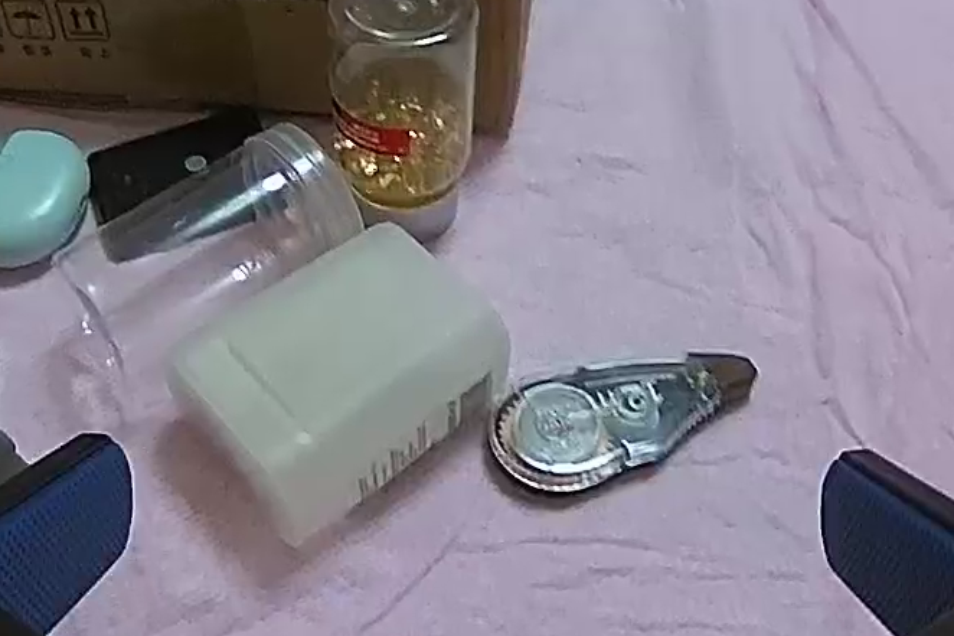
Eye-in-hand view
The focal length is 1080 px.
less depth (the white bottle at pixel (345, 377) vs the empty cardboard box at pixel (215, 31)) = the white bottle
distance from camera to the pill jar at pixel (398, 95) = 322 millimeters
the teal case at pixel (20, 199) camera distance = 351 millimeters
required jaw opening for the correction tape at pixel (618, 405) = 34 millimeters
